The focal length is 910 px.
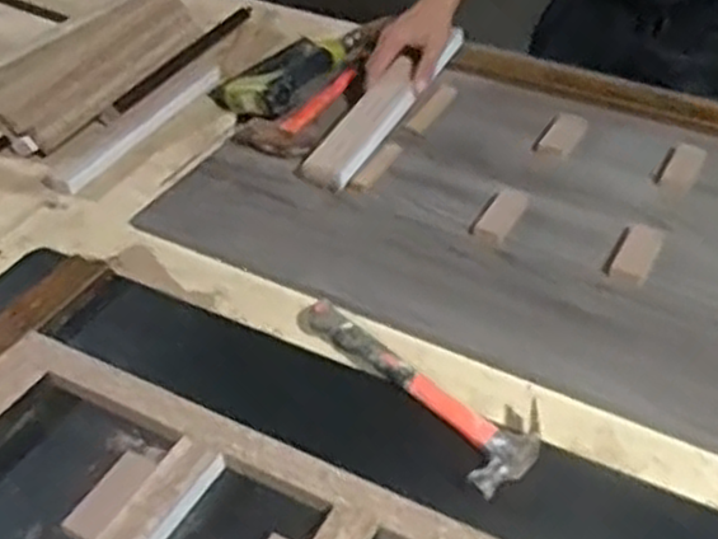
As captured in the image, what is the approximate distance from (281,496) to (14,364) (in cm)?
30.0

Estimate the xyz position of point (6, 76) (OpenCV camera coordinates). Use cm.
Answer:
(-45.9, -25.1, 118.3)

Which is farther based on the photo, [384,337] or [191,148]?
[191,148]

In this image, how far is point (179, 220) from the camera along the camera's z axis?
3.386 ft

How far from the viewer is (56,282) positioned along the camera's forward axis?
94.5 centimetres

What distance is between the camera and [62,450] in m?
0.78

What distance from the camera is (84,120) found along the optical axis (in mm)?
1193

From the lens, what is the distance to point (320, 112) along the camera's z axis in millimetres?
1173

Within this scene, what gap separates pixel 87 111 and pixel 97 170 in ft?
0.35

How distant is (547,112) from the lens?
1145mm

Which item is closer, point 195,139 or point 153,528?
point 153,528

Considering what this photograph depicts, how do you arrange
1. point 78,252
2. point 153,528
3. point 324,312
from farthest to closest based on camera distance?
point 78,252 > point 324,312 > point 153,528

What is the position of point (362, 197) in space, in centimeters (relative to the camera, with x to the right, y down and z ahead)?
(0.5, -8.4, 106.0)

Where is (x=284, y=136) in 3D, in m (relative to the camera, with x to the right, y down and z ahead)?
(-0.094, -0.167, 1.139)

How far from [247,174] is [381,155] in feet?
0.54

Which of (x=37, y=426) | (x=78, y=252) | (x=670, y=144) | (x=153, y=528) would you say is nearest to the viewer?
(x=153, y=528)

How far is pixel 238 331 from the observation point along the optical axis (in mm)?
919

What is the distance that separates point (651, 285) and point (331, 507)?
41.4cm

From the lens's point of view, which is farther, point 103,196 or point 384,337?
point 103,196

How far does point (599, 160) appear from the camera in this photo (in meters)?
1.09

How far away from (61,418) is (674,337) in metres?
0.57

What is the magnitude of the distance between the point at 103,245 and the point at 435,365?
15.69 inches

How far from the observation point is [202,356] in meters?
0.92
